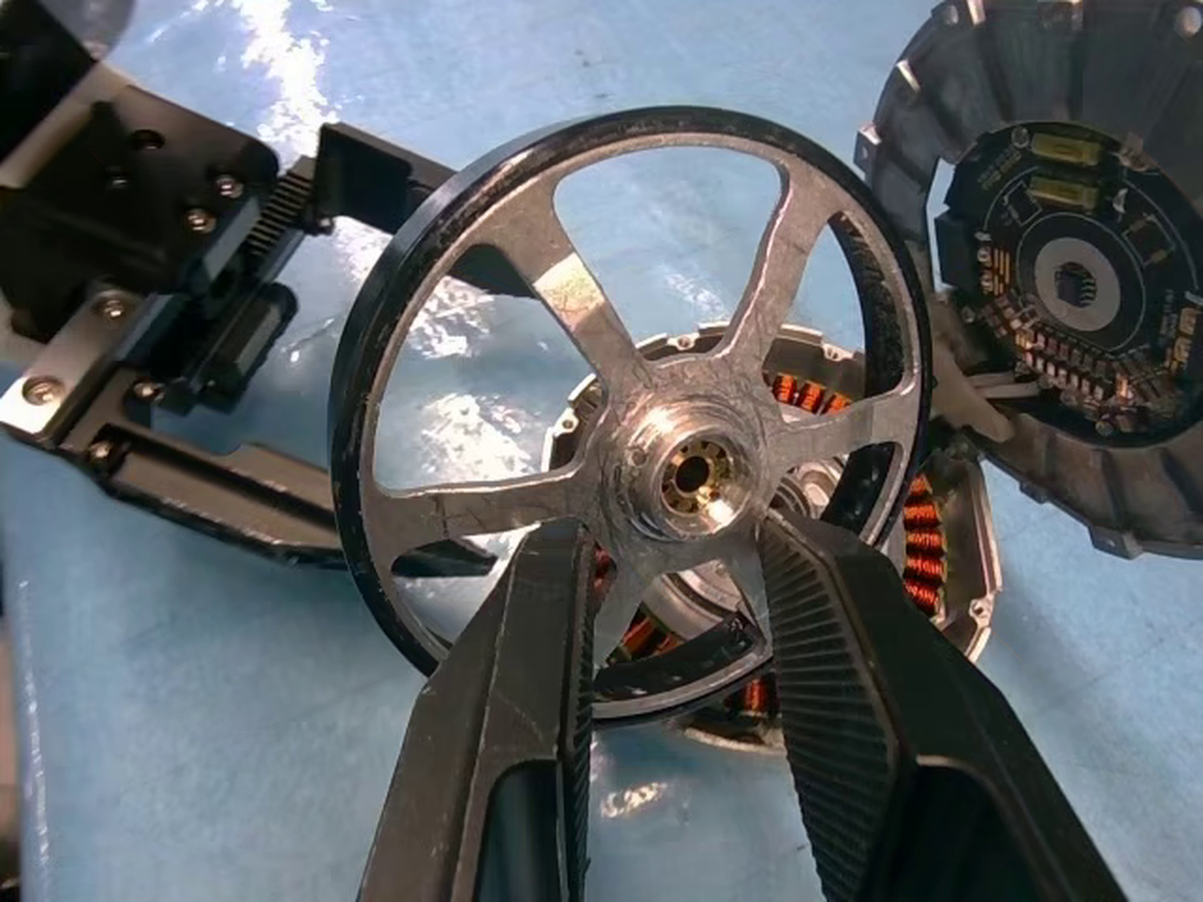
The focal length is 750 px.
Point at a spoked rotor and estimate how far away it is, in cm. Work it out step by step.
Location: (687, 450)
Edges: (630, 111), (630, 715)
Size in the image = 715 - 111 = 604 px
Actual size: about 8.6 cm
Distance from the camera = focal length * actual size / size in the image = 750 * 8.6 / 604 = 10.7 cm
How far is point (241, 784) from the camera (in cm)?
16.2
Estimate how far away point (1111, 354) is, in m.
0.12
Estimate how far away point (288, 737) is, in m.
0.17
